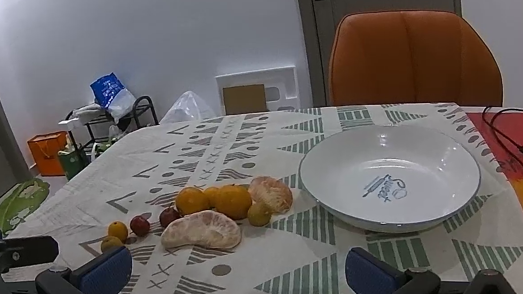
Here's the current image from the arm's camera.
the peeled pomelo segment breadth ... 4 centimetres
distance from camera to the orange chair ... 75 centimetres
